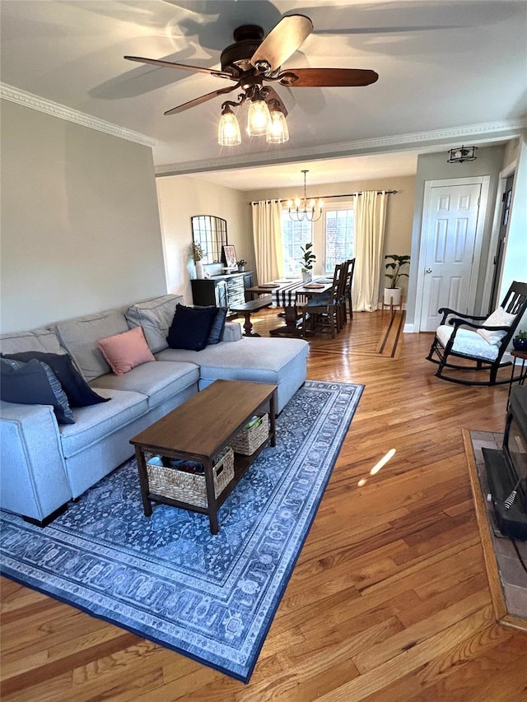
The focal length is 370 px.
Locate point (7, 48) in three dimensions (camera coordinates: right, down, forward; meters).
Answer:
(-1.41, -1.67, 2.03)

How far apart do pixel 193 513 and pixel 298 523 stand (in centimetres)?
58

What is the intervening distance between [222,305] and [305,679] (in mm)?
5631

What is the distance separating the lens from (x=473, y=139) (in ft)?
12.7

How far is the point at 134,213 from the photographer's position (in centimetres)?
375

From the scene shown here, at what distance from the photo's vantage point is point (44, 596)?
1.60 metres

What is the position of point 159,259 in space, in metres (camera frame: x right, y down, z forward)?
(-1.17, -1.02, 4.13)

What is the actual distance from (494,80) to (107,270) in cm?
346

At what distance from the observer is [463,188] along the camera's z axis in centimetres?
484

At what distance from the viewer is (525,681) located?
1237 mm

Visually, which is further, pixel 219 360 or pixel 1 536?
pixel 219 360

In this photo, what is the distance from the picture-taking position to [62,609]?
5.06ft

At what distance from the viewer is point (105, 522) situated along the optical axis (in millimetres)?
2008

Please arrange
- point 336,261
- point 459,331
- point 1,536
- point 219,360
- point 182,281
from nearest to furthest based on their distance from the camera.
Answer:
point 1,536 → point 219,360 → point 459,331 → point 182,281 → point 336,261

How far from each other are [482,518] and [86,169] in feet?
12.6

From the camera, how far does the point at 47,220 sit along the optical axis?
2.86m

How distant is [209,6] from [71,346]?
227cm

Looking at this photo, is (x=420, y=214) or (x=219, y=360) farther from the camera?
(x=420, y=214)

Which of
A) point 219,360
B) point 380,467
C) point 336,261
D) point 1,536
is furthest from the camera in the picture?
point 336,261

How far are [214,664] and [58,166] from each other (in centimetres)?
338

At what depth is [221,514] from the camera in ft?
6.63

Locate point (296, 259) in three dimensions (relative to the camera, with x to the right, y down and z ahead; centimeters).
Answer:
(74, -203, 819)

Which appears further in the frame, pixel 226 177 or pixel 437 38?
pixel 226 177
